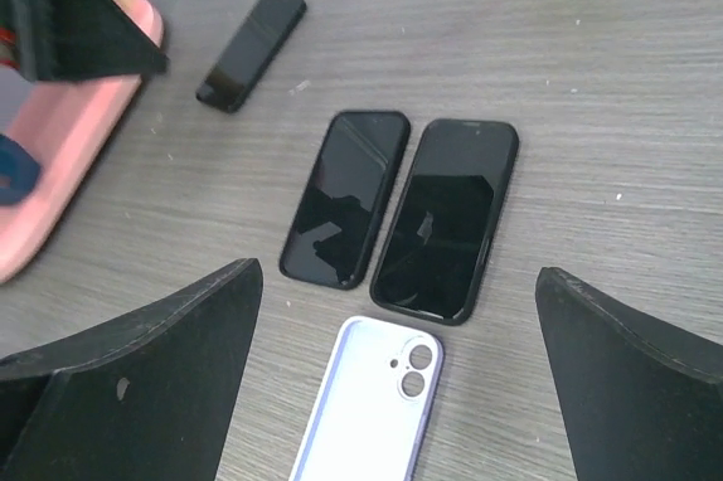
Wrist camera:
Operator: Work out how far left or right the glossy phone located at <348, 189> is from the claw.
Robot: 42 millimetres to the left
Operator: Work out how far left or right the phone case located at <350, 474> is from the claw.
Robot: 31 millimetres to the left
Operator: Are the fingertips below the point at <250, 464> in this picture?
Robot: no
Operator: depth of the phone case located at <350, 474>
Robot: 310 millimetres
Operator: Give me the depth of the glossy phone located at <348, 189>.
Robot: 386 millimetres
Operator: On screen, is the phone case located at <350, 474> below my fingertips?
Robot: yes
